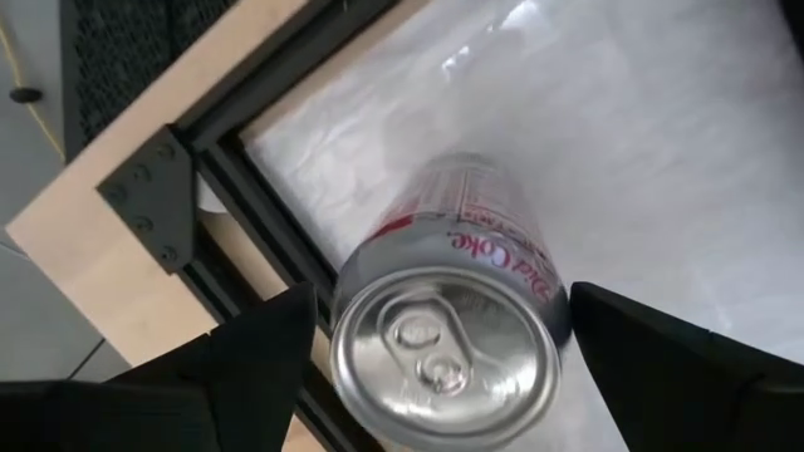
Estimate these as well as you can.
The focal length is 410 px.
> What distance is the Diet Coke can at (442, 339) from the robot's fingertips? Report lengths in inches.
0.8 in.
